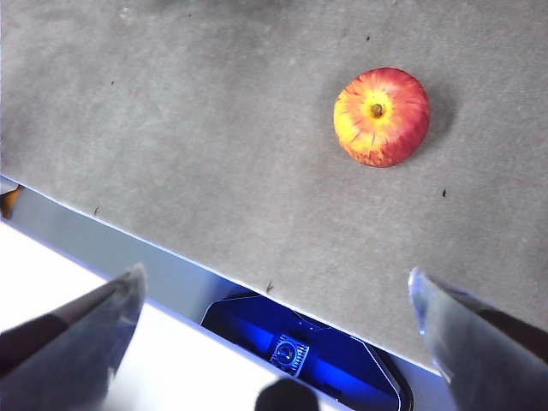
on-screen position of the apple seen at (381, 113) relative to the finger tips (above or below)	above
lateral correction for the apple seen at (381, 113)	right
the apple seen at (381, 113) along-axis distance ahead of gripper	7 inches
